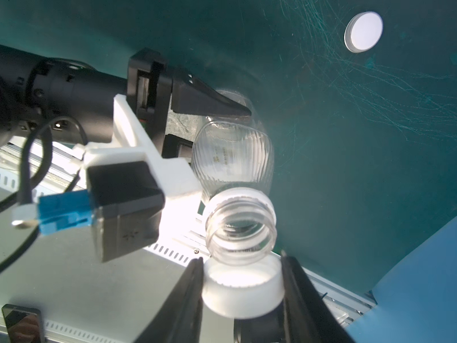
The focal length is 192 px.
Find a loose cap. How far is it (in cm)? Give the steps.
Pixel: (364, 30)
Edges: (348, 24), (378, 40)
Apparent span = √((378 - 348)² + (40 - 24)²) = 34 px
True span ≈ 4.4 cm
Distance from the camera = focal length × true span / apparent span = 192 × 4.4 / 34 = 24.8 cm
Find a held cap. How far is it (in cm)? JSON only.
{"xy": [241, 292], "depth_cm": 7.6}
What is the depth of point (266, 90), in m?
0.271
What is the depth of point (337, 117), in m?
0.288
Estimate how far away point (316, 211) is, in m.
0.355
